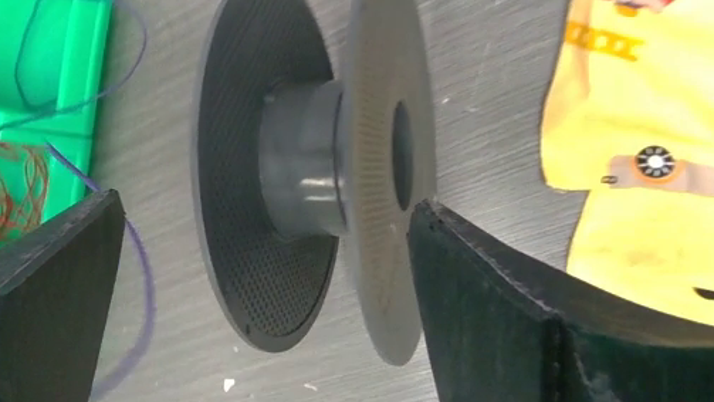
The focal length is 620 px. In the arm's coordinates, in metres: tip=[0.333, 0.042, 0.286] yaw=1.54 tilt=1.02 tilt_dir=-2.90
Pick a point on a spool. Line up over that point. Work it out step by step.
Spool: pixel (314, 165)
Spot straight below the gripper: (351, 206)
Error right in the picture ≈ -0.034 m
Error up in the picture ≈ 0.018 m
Picture right, in the arm's axes = (cos(yaw), sin(yaw)) = (cos(1.54), sin(1.54)) = (0.031, 1.000)
Picture up, in the arm's axes = (-sin(yaw), cos(yaw)) = (-1.000, 0.031)
Move = error right · picture right + error up · picture up = -0.034 · (0.031, 1.000) + 0.018 · (-1.000, 0.031) = (-0.019, -0.033) m
Goal = tip + move = (0.333, 0.042) + (-0.019, -0.033) = (0.314, 0.009) m
Length of the move = √((-0.019)² + (-0.033)²) = 0.038 m
Lined up to begin with (within 0.02 m)? 0.038 ≥ 0.02, so no
